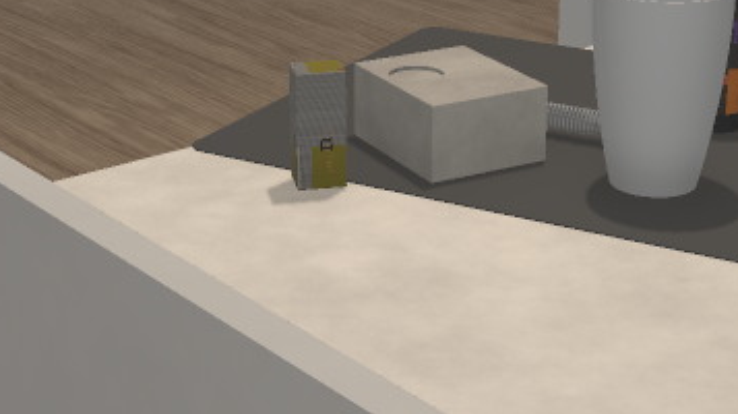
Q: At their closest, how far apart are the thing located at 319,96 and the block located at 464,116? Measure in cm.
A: 4.8 cm
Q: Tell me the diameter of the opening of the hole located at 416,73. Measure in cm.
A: 4.1 cm
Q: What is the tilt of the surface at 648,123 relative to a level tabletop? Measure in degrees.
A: 81 deg
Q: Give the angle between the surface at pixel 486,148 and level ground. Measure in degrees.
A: 90 deg
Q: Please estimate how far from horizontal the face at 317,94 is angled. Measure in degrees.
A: 90 deg
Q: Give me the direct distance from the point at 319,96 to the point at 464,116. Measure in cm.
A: 10.6 cm
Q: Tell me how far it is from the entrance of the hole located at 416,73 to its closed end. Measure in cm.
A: 0.3 cm
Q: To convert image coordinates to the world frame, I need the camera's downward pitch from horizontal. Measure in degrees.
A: 22 deg
